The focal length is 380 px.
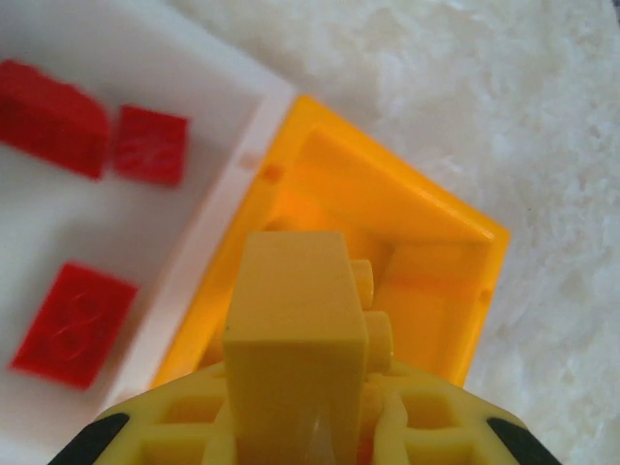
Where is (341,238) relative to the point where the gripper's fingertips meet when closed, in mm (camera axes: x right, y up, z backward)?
(6, 34, 21)

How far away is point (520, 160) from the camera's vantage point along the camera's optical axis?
0.956 ft

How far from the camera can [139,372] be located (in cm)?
12.0

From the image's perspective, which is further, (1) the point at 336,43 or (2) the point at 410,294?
(1) the point at 336,43

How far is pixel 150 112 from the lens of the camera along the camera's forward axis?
17.8 centimetres

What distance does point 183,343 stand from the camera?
125mm

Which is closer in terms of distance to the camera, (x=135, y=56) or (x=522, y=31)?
(x=135, y=56)

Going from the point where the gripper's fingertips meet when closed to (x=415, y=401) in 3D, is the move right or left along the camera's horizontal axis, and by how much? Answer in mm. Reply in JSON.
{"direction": "right", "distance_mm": 19}

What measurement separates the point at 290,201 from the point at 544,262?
0.214 metres

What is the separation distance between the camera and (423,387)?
0.235ft

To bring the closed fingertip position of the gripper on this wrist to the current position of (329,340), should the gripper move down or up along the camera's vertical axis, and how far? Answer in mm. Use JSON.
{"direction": "up", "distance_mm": 21}

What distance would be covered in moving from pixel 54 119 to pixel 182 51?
83 millimetres

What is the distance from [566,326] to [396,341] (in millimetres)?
188

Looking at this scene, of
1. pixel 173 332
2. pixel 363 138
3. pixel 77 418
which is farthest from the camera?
pixel 77 418

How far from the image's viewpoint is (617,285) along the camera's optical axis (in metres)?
0.323

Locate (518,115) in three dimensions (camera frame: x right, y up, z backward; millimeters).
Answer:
(167, 93, -294)

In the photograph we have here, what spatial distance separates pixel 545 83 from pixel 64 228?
0.356 m

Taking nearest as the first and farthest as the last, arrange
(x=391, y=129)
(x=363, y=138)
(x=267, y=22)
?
(x=363, y=138), (x=267, y=22), (x=391, y=129)

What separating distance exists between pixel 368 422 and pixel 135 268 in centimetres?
16.1

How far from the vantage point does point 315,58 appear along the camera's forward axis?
0.235m

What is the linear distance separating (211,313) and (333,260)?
0.076 meters

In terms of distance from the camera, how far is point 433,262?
0.669 ft

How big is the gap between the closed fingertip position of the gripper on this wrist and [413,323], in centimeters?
11.7

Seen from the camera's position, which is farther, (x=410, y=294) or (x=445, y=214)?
(x=410, y=294)

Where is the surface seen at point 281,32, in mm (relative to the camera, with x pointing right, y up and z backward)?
(-13, 122, -228)

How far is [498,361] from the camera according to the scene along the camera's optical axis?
0.895 feet

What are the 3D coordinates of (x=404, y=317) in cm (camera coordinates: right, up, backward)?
(5.4, -4.4, -20.4)
